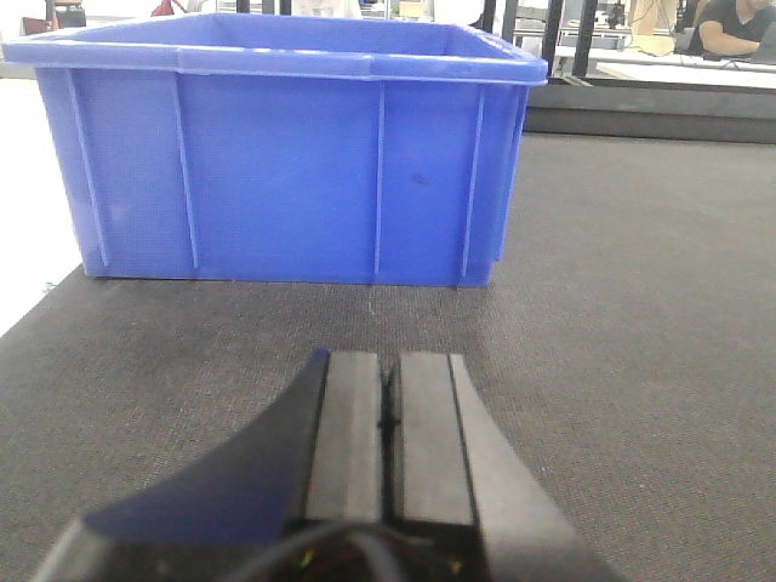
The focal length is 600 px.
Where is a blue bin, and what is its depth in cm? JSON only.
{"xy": [235, 146], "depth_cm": 41.4}
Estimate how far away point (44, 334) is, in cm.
39.0
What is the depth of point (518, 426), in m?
0.323
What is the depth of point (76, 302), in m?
0.429
